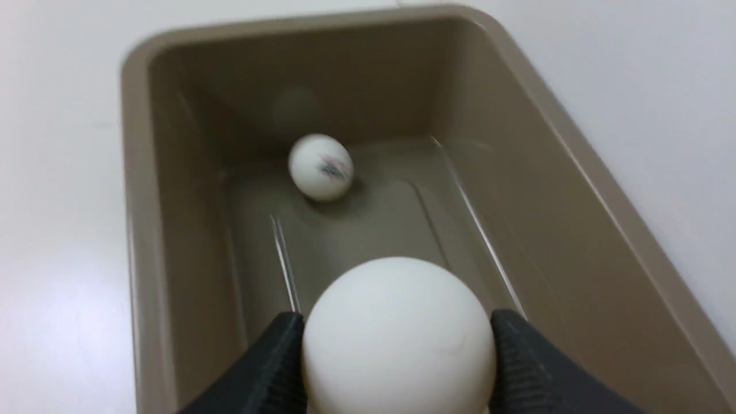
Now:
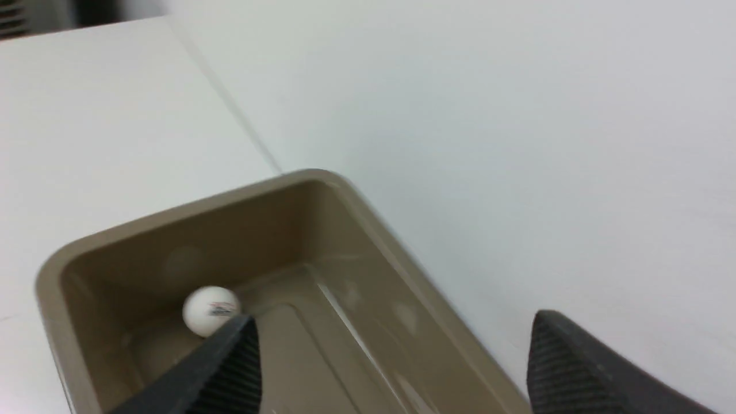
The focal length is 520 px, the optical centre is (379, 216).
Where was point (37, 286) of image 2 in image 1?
[122, 75]
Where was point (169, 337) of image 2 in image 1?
[269, 188]
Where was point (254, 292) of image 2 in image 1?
[370, 158]
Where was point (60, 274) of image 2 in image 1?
[148, 66]
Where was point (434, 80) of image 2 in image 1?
out of view
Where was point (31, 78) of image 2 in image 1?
out of view
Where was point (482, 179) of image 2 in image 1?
out of view
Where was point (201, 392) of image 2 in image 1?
on the gripper
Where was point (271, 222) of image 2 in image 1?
[409, 70]
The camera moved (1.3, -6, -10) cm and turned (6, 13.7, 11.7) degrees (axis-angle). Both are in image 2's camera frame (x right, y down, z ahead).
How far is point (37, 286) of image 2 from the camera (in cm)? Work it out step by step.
Same point in image 1: (122, 75)
Lens distortion: small
Corrected for the turn = (122, 75) rotated by (-6, -13.7, -11.7) degrees = (-72, 190)
Shift in x = -72 − 37 = -109 px
Pixels from centre = -72 − 379 = -451 px
Depth = (focal length × move right − pixels from centre × move ahead) ÷ shift = (520 × 1.3 − (-451) × (-10)) ÷ (-109) = (676 − 4510) ÷ (-109) = -3834 ÷ (-109) = 35.2 cm
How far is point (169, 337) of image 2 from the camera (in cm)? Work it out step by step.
Same point in image 1: (269, 188)
Lens distortion: small
Corrected for the turn = (269, 188) rotated by (-6, -13.7, -11.7) degrees = (132, 281)
Shift in y = 281 − 337 = -56 px
Pixels from centre = 281 − 216 = 65 px
Depth = (focal length × move down − pixels from centre × move ahead) ÷ shift = (520 × (-6) − 65 × (-10)) ÷ (-56) = (-3120 − (-650)) ÷ (-56) = -2470 ÷ (-56) = 44.1 cm
